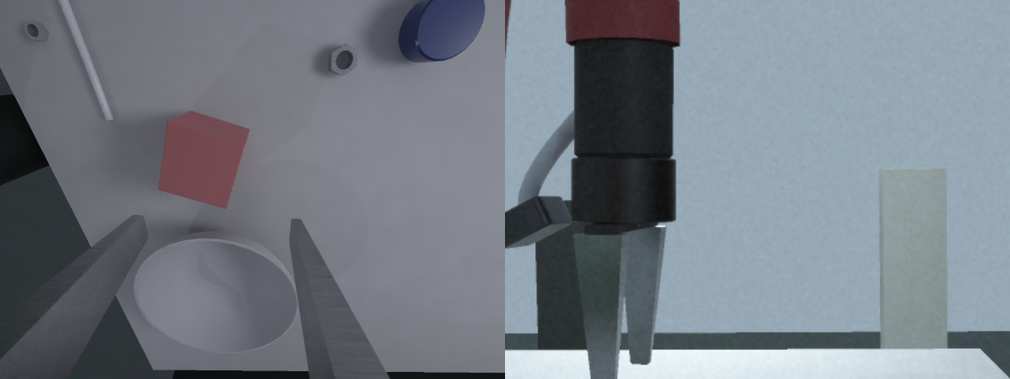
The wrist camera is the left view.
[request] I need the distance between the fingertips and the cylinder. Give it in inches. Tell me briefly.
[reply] Looks like 7.7 inches.
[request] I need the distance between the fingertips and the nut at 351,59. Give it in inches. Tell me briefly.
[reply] Looks like 6.5 inches.
